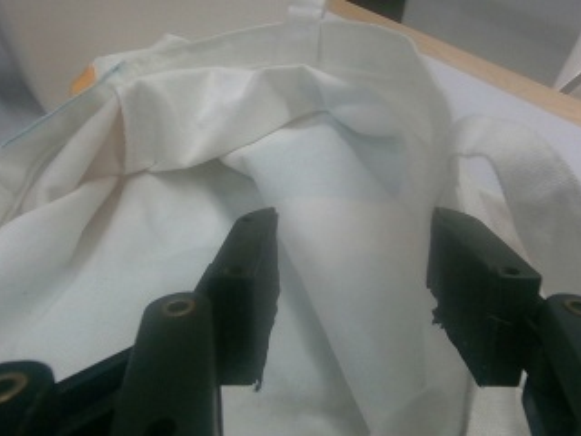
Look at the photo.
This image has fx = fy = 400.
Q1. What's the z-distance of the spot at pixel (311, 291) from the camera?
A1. Maybe 181 mm.

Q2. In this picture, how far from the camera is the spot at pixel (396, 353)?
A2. It's about 160 mm away.

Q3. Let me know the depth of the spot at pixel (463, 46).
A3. Close to 1681 mm.

